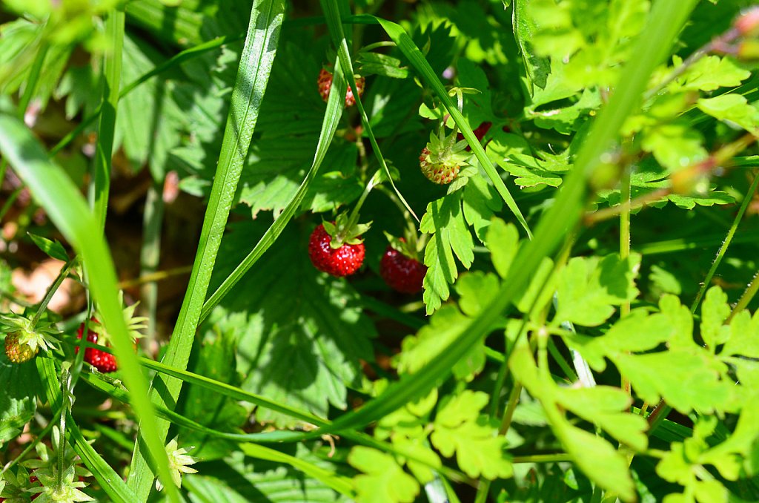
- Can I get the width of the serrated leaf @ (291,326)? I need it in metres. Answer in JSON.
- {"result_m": 0.033}
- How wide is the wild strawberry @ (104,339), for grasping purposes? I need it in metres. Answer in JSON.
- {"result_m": 0.013}
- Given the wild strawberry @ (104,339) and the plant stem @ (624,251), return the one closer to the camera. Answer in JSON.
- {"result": "plant stem"}
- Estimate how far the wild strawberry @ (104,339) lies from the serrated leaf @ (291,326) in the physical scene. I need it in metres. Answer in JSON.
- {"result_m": 0.046}
